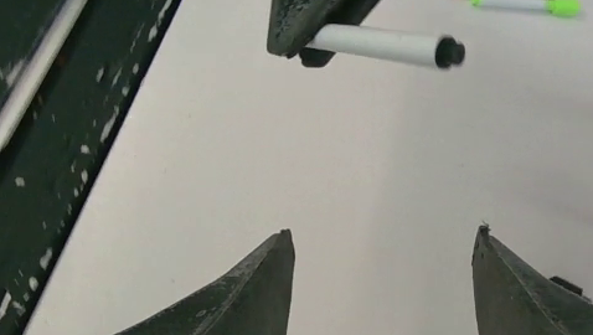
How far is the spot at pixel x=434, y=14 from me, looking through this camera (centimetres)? about 43.8 cm
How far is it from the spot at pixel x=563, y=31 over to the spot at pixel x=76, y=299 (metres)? about 0.435 m
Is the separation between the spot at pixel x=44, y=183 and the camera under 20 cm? no
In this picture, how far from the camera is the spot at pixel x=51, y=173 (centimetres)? about 34.4 cm
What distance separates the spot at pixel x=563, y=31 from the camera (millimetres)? about 455 mm
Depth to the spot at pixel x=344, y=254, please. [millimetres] about 350 mm
